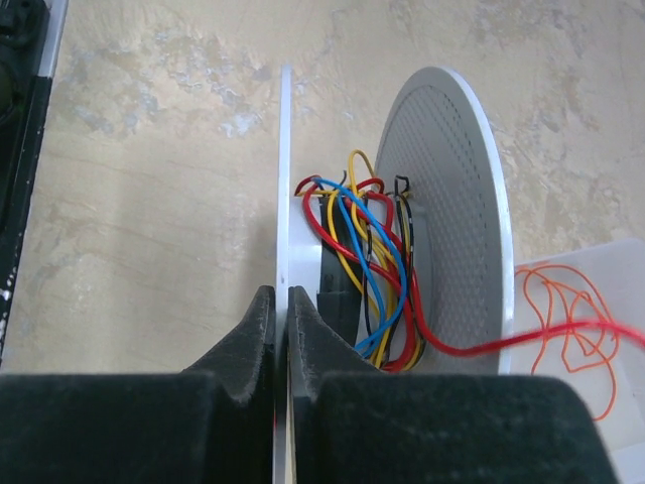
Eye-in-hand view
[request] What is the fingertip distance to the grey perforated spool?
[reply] roughly 4 inches
